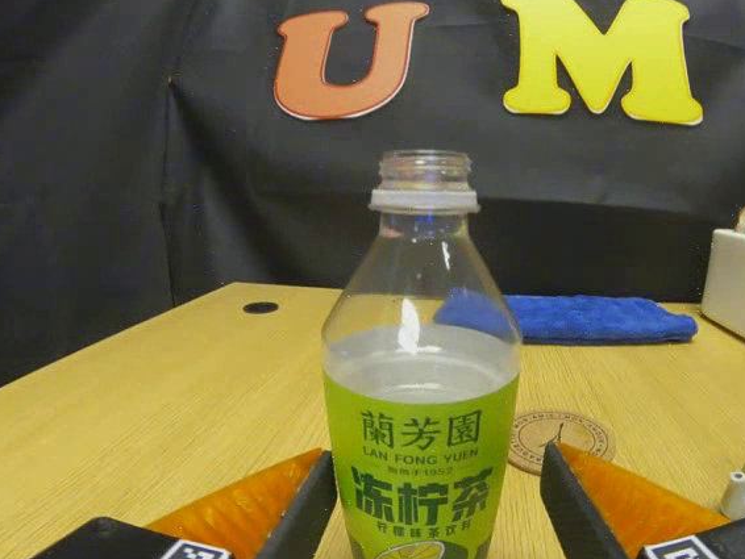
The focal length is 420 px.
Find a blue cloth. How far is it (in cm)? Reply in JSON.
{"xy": [578, 318], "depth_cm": 48.7}
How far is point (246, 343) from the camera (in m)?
0.46
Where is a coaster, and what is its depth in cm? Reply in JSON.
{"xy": [537, 426], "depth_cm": 28.5}
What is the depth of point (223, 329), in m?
0.51
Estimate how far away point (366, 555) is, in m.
0.13
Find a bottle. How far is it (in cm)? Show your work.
Location: (420, 328)
Opposite edges: (324, 380), (516, 380)
Apparent size = 516 - 324 = 192 px
True size: about 5.6 cm
Distance from the camera = focal length * true size / apparent size = 420 * 5.6 / 192 = 12.2 cm
